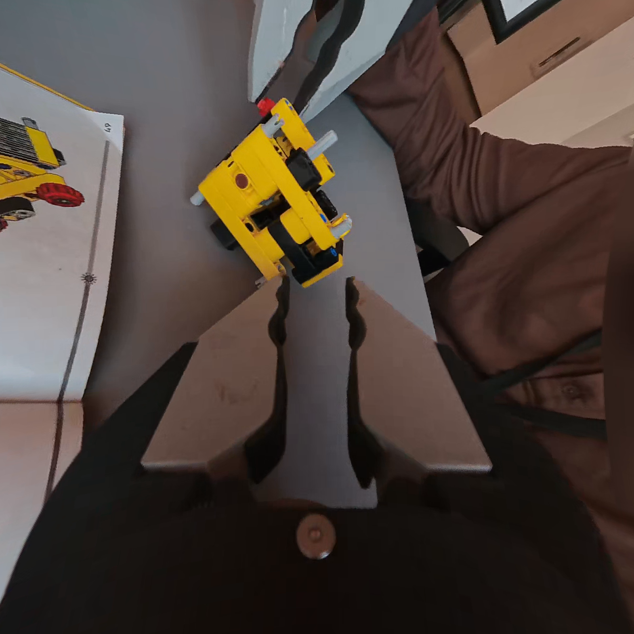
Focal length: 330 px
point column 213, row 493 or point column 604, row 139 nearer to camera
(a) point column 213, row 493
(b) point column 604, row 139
a
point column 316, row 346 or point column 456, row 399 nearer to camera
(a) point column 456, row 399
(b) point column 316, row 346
a
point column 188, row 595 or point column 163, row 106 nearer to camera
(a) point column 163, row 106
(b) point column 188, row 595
b
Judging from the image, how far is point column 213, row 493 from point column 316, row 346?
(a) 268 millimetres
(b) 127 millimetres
b
